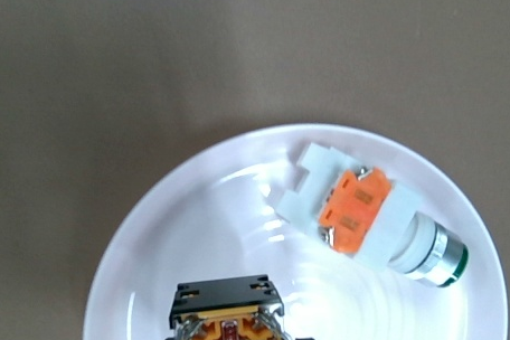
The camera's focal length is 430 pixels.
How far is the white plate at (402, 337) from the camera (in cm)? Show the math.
Real span ~ 17.2 cm
Edges: (103, 256), (503, 283)
Apparent span = sqrt((503 - 103)**2 + (283 - 256)**2) = 401 px
Distance from the camera = focal length * real span / apparent span = 430 * 17.2 / 401 = 18.4 cm
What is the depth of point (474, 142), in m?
0.203
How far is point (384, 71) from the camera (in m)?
0.193
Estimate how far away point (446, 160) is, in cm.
20.2
